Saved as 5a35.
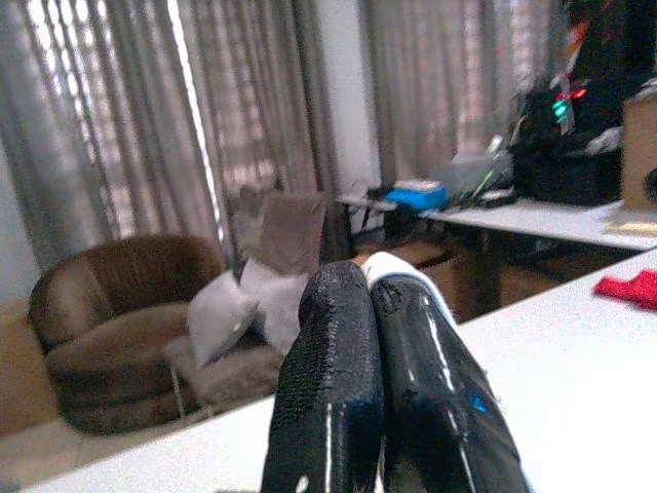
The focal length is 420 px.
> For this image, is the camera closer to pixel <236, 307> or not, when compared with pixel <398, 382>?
no
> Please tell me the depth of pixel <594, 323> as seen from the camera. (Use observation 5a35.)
65.0 cm
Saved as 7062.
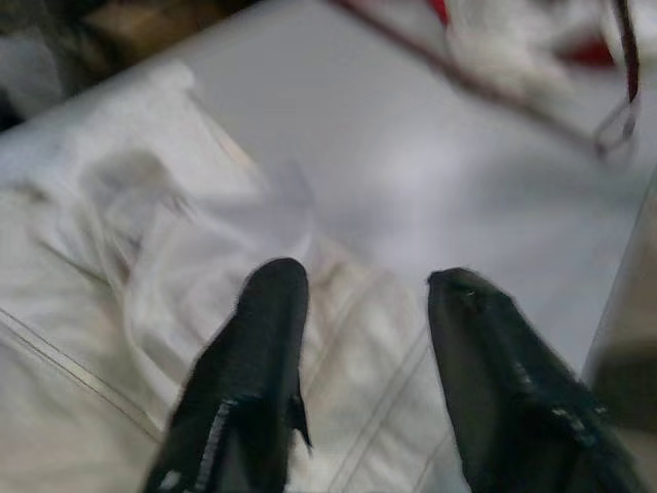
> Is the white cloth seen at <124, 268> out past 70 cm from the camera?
no
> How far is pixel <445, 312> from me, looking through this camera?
9.0 cm
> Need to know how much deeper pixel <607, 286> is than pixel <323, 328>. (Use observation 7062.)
5.4 cm
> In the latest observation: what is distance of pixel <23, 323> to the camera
27.7 cm
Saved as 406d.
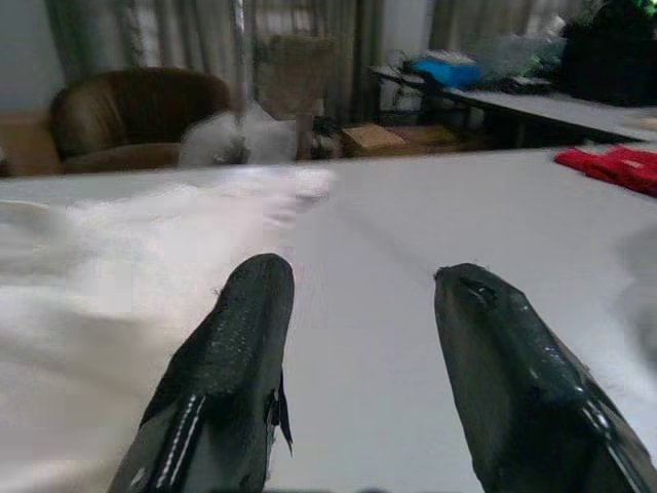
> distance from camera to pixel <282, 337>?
8.8 cm
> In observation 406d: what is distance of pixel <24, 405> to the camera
15.3 cm
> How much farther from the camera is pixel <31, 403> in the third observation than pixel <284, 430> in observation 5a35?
9.7 cm
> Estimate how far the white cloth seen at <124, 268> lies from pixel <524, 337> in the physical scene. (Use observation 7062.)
28.6 cm
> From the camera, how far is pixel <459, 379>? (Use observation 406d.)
8.7 cm
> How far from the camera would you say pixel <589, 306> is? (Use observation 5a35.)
70.3 cm
